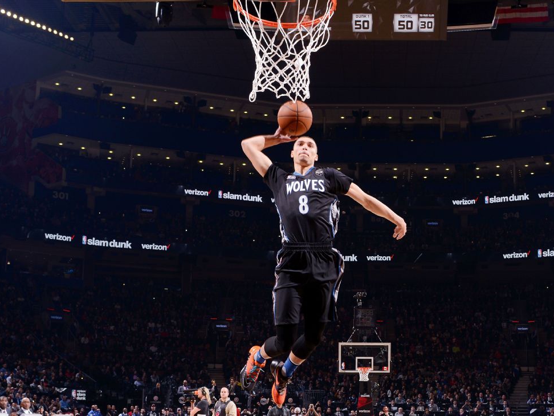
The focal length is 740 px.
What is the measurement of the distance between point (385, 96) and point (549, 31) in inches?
506

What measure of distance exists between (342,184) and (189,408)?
76.9 feet

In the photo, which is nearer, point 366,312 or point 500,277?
point 366,312

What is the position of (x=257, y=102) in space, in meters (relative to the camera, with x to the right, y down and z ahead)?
(-1.22, -6.52, 45.97)

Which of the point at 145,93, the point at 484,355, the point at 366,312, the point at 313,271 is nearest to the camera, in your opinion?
the point at 313,271

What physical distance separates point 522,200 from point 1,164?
97.5 ft

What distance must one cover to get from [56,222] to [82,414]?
50.9 ft

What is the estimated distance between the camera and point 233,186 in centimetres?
4665

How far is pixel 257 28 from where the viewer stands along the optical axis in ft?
44.9

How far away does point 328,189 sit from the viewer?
7611mm

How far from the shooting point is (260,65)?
34.7 feet

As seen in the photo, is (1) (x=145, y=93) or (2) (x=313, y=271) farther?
(1) (x=145, y=93)

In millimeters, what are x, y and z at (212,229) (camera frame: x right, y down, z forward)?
(-3830, 1260, 44398)

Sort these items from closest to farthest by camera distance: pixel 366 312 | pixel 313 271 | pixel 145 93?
pixel 313 271 < pixel 366 312 < pixel 145 93

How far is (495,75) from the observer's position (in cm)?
4284

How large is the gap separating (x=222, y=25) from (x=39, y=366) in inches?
637

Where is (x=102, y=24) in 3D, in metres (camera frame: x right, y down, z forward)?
(-8.40, -8.83, 35.86)

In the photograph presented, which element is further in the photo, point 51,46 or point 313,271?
point 51,46

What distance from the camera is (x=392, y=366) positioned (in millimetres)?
36013

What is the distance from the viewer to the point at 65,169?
140 feet

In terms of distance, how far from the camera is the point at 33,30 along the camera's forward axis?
1404 inches

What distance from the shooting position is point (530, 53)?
39.5 m

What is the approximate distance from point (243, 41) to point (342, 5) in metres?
23.6
